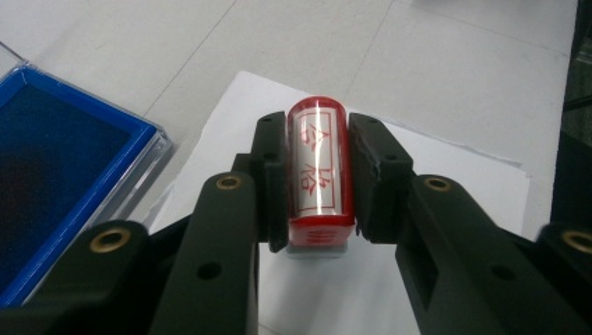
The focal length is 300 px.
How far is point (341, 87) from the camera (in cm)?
16.7
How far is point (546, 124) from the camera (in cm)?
15.8
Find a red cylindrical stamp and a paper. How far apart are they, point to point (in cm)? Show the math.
Red cylindrical stamp: at (321, 197), depth ≈ 9.8 cm
Paper: at (338, 296), depth ≈ 12.4 cm
Difference in the image plane ≈ 4.4 cm
Depth difference = 12.4 - 9.8 = 2.6 cm
Straight-line distance = √(difference in the image plane² + depth difference²) = √(4.4² + 2.6²) = 5.1 cm
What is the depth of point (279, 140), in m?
0.096
